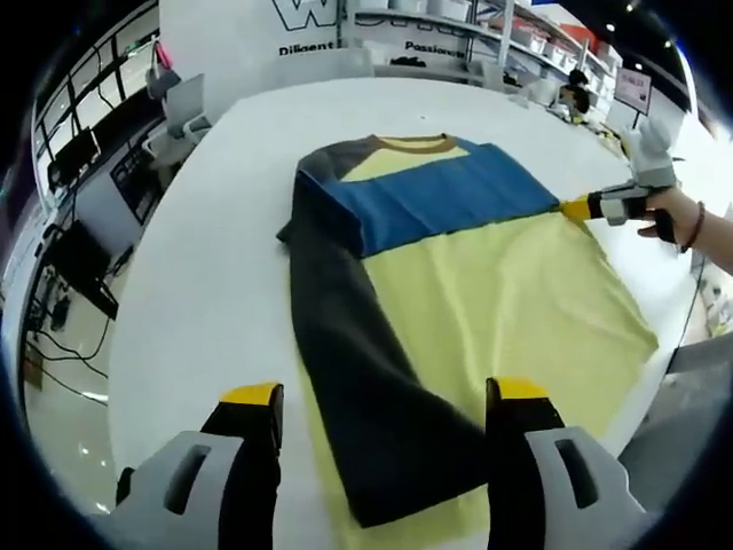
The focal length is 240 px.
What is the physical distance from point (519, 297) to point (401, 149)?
0.249 metres

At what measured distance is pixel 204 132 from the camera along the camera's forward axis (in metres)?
1.259

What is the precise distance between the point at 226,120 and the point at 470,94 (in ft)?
2.706

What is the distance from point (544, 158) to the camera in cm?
36.3

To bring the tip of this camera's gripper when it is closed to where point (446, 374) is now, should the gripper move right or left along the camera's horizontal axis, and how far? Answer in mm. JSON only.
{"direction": "right", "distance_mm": 51}

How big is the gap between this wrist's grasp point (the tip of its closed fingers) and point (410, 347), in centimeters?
4.4

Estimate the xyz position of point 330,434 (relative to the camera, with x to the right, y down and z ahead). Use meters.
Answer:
(-0.026, 0.099, 0.126)

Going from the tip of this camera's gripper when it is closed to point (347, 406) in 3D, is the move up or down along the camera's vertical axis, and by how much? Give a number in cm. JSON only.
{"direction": "down", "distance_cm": 3.1}

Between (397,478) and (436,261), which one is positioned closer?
(397,478)

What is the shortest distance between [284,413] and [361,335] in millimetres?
75

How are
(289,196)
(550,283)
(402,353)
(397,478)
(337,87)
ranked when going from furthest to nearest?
(337,87)
(289,196)
(550,283)
(402,353)
(397,478)

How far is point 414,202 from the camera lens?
23.8 centimetres

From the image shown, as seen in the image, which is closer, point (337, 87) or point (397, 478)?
point (397, 478)

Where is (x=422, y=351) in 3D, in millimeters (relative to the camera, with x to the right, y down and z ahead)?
(33, 51, 156)

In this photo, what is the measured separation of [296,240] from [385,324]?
106 millimetres

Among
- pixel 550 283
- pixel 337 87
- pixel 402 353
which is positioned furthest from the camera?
pixel 337 87

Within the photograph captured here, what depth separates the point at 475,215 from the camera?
0.229 meters

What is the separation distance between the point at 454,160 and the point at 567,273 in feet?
0.678

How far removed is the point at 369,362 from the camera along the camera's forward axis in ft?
0.472

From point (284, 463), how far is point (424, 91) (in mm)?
898

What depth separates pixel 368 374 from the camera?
0.141m

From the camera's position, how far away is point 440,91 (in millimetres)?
634

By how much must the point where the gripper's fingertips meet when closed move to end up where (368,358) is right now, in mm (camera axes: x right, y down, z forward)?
(0, 1, 21)

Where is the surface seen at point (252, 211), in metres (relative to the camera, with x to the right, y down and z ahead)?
(-0.133, -0.071, 0.240)

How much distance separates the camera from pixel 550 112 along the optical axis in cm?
80.3

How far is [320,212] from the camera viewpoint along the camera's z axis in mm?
211

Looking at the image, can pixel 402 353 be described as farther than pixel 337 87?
No
